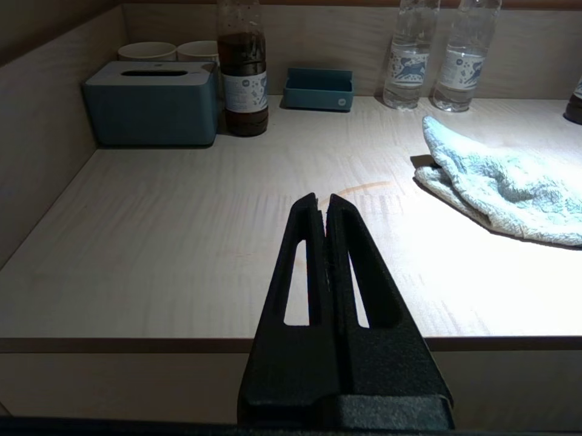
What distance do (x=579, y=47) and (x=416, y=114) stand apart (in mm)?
310

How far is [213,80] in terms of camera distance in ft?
1.767

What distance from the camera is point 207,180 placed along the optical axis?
1.593 ft

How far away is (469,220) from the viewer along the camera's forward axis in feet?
1.424

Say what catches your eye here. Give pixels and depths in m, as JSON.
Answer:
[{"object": "desk", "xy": [152, 241], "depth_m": 0.395}, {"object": "cloth", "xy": [507, 184], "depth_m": 0.424}]

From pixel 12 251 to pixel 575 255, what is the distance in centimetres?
55.5

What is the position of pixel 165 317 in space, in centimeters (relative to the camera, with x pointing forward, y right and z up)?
(32.2, -10.3, -8.2)

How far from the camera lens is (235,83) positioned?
20.93 inches

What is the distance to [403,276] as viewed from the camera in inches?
14.31

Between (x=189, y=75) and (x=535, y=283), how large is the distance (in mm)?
469

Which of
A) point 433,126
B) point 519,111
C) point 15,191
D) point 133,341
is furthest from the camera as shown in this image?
point 519,111

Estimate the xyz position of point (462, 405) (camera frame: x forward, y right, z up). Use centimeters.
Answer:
(37.6, 16.5, -18.1)

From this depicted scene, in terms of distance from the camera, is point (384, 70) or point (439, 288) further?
point (384, 70)

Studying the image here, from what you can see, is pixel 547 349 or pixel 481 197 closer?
pixel 547 349

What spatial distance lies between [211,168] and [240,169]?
0.038m

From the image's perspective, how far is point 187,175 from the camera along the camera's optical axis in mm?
495

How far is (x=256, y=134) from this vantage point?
58.5 centimetres

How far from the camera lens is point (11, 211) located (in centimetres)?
37.1
